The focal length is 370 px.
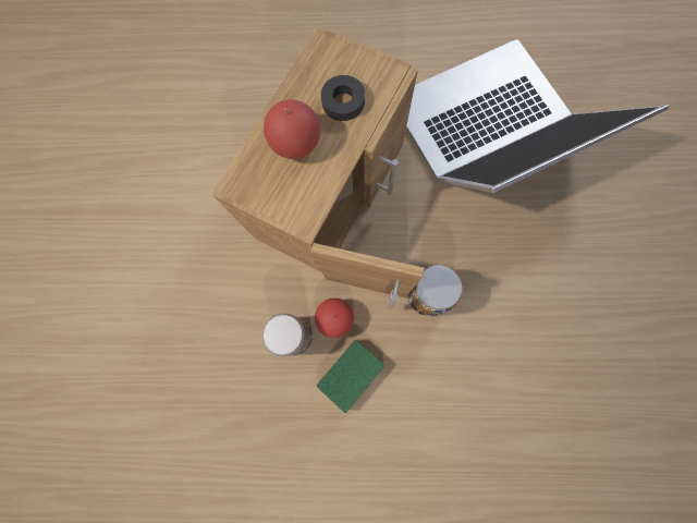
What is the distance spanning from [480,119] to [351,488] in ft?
2.627

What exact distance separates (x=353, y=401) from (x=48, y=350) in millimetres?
630

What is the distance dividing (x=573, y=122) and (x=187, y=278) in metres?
0.857

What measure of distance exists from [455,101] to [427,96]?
6.5 cm

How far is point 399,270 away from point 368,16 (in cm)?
72.6

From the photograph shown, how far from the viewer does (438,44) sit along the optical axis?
0.883 metres

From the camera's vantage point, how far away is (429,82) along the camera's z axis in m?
0.846

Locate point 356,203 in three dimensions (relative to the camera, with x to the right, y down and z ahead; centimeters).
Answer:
(1.8, -12.5, 79.1)

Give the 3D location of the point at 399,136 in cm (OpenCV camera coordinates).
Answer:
(10.0, -24.6, 72.5)

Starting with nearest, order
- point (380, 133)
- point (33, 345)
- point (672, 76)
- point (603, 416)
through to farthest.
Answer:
point (380, 133) < point (603, 416) < point (33, 345) < point (672, 76)

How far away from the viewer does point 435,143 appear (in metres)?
0.811

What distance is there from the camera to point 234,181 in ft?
1.856

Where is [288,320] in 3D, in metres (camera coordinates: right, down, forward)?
(-0.105, 0.103, 0.637)

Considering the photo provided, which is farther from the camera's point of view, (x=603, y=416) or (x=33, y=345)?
(x=33, y=345)

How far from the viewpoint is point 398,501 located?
26.20 inches

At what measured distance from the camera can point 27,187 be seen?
0.835 metres

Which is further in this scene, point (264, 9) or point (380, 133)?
point (264, 9)

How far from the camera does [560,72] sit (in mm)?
853

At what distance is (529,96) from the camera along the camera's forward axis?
2.715 feet

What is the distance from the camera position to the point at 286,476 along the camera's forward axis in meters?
0.681

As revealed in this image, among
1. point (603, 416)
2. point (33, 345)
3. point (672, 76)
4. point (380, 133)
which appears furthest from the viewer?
point (672, 76)

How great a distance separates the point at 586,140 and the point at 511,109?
0.242m

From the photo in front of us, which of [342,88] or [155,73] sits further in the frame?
[155,73]
